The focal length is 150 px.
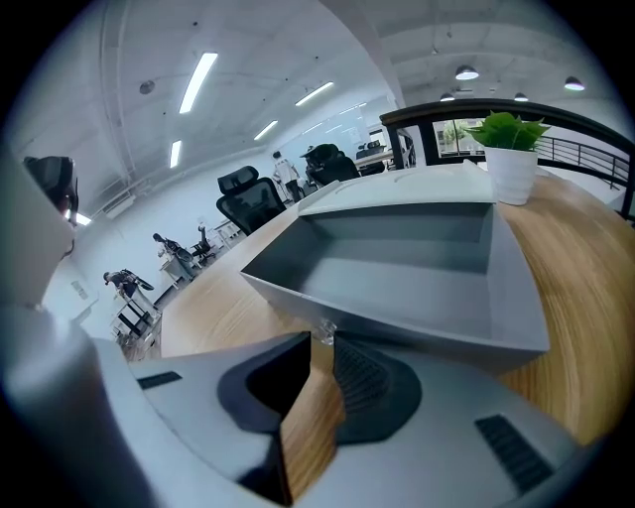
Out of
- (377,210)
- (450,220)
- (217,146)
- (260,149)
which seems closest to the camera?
(450,220)

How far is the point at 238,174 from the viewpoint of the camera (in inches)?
42.04

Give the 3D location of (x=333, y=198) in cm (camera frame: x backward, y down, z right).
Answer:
(-21.9, -9.3, 2.2)

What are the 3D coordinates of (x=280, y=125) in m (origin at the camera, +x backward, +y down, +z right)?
(-4.069, -4.642, -1.350)

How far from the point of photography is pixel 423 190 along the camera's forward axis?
0.435 ft

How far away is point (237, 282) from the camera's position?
11.24 inches

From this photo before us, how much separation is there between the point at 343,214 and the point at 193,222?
548.2 cm

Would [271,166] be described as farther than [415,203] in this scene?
Yes

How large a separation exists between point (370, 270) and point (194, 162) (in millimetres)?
6143

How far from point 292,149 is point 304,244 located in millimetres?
5867

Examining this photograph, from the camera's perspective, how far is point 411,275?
0.143m

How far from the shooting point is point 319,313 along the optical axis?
0.116 meters

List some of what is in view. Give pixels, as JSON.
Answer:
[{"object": "little knob", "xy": [323, 327]}]

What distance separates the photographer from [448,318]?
0.093 meters

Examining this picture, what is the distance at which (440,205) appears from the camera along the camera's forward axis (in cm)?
11.7

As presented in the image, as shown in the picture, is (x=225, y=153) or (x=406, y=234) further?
(x=225, y=153)

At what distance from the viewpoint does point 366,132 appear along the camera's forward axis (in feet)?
11.181

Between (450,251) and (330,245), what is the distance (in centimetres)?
16.7
